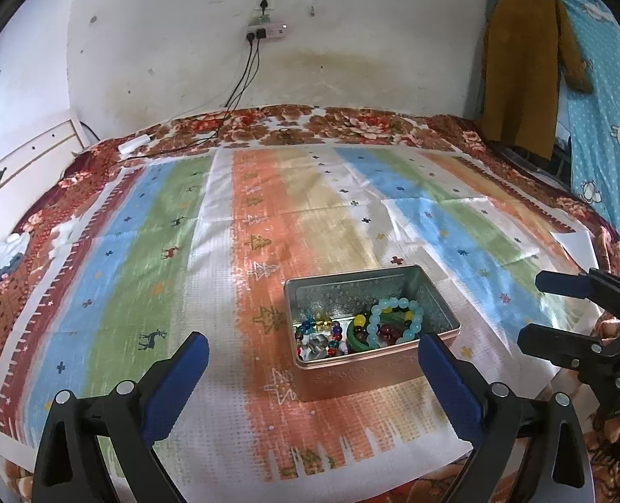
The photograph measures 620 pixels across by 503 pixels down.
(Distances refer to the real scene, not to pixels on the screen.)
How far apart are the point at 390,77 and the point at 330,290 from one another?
1.23 metres

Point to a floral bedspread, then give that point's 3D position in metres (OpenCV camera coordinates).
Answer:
(351, 126), at (0.169, -0.521, 0.982)

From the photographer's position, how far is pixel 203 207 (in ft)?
1.57

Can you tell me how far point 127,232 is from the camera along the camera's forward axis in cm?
40.7

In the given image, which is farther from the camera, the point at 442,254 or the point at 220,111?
the point at 220,111

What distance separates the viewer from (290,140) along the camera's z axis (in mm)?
872

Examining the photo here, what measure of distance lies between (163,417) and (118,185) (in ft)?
2.56

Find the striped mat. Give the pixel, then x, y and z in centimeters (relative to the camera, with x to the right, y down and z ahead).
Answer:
(266, 221), at (-7.5, -5.2, 44.5)

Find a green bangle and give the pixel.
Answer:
(357, 343)

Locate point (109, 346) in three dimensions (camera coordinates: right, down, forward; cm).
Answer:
(-23.5, 10.7, 22.2)

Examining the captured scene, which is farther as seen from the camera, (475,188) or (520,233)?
(475,188)

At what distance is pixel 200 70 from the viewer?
33.25 inches

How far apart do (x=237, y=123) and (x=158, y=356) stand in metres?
0.99

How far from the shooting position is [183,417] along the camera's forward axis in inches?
6.89

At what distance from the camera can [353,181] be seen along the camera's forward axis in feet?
1.94

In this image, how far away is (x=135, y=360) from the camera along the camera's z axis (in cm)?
21.5

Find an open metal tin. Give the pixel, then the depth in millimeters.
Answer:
(372, 377), 194 millimeters

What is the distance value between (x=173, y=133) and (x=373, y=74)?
0.93 m

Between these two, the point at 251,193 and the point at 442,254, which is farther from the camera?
the point at 251,193

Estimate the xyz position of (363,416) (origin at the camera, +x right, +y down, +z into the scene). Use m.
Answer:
(0.047, 0.142, 0.189)

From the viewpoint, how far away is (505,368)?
0.676 ft

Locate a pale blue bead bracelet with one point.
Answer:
(395,322)
